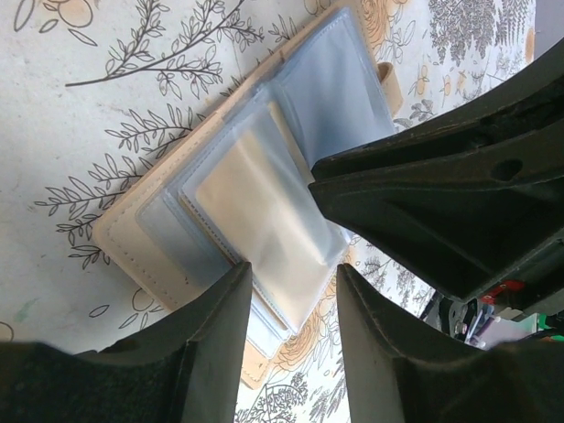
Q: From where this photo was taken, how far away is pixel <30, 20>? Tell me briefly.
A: I'd estimate 4.0 in.
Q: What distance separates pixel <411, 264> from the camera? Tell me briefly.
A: About 6.3 in.
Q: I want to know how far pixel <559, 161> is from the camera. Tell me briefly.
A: Estimated at 4.1 in.
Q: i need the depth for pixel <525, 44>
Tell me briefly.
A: 17.3 in, roughly.
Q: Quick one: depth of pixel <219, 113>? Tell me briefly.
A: Depth: 5.6 in.
